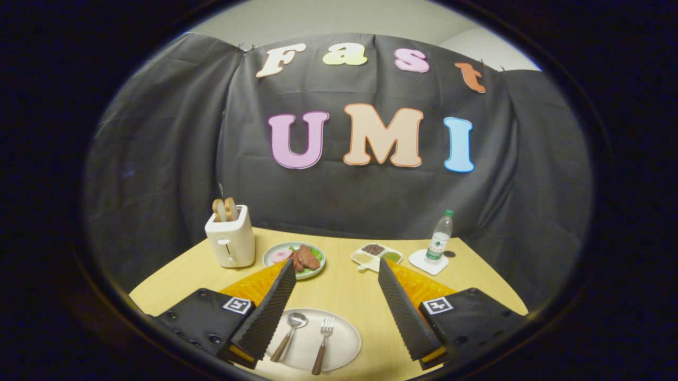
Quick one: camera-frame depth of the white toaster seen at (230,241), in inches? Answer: About 16.8 inches.
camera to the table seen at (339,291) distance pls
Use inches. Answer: About 16.6 inches.
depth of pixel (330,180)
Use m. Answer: About 0.782 metres.
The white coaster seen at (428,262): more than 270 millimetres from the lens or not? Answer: Yes.
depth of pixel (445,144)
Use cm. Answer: About 67.1 centimetres.
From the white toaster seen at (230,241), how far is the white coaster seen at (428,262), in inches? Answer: About 25.9 inches.
